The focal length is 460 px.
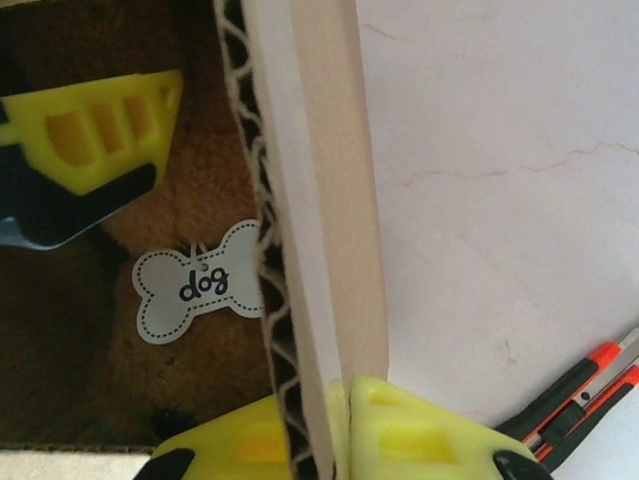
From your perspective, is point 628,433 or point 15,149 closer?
point 15,149

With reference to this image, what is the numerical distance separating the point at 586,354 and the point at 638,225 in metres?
0.095

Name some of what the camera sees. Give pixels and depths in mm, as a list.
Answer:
- knife [587, 386]: 298 mm

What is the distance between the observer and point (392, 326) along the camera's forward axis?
0.322 m

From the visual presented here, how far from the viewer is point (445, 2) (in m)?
0.332

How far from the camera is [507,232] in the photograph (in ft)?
1.039

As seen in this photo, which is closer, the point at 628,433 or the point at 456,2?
the point at 628,433

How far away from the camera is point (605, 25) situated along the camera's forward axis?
0.318m

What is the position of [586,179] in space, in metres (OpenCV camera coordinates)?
(0.186, -0.042, 0.313)

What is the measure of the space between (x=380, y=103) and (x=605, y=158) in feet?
0.532

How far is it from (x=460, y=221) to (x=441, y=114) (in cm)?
7.7

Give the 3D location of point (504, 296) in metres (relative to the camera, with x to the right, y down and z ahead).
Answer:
(0.127, 0.039, 0.314)

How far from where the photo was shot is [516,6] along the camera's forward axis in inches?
12.83

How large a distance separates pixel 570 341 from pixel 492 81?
18.9 centimetres

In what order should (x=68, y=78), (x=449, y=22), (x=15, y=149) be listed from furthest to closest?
(x=449, y=22), (x=68, y=78), (x=15, y=149)

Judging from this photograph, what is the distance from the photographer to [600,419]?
0.290 m

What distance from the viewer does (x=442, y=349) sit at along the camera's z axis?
31.7 centimetres

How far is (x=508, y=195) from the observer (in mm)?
318
